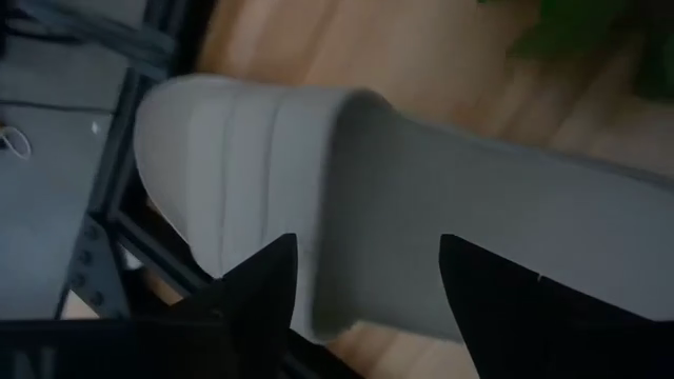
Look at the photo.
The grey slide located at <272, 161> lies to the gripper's left.
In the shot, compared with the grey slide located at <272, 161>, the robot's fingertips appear lower.
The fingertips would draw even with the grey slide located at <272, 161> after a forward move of 2 centimeters.
